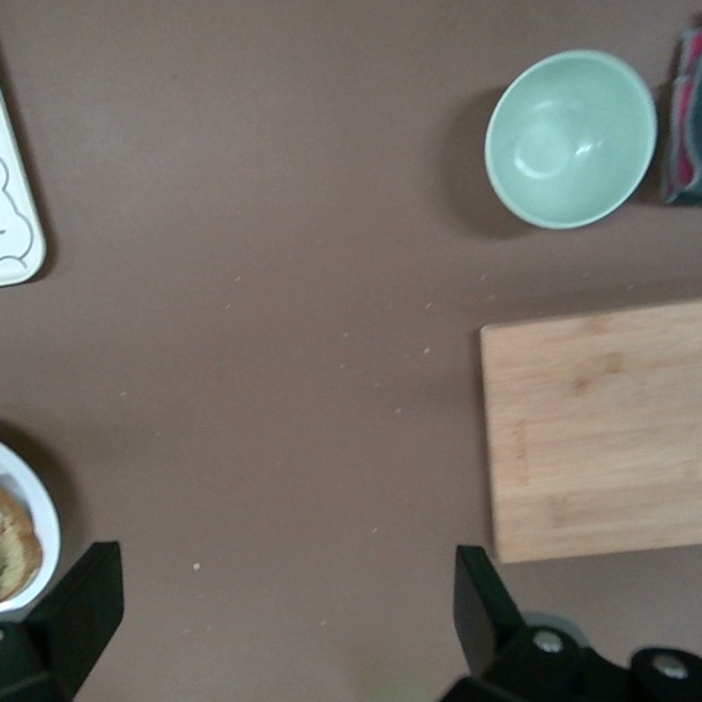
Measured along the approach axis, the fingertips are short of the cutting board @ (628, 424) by 33.4 cm.
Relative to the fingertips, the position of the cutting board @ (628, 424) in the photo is higher.
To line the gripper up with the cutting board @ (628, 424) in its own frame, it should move 27.9 cm to the right and 4.3 cm down.
